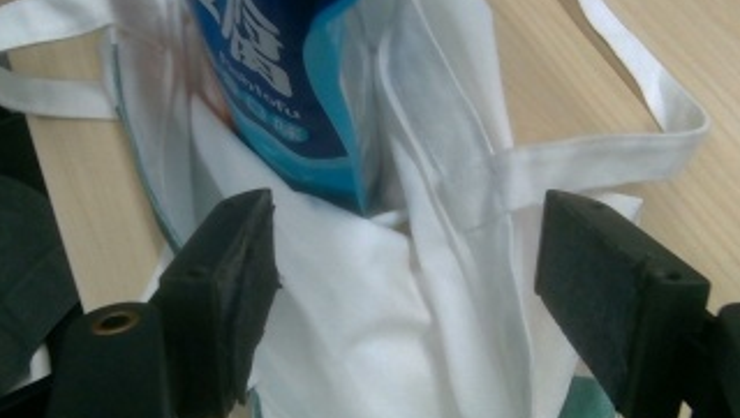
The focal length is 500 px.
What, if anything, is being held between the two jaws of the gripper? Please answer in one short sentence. The gripper does not appear to be holding anything, as its jaws are open.
Distance of the snack bag at pixel column 276, row 26 from the lens? 13.9 cm.
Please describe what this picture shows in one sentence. The picture shows the open dark jaws of a gripper above a white cloth bag with straps, which lies on a light wood-grain surface with a blue package bearing white lettering at its opening.
Can you tell how far the spot at pixel column 484, row 377 is from the camera? 20.6 cm.
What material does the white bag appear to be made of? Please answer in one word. Fabric
Could you estimate how much farther the spot at pixel column 10, row 382 is from the camera than the spot at pixel column 301, row 301? 4.1 cm.
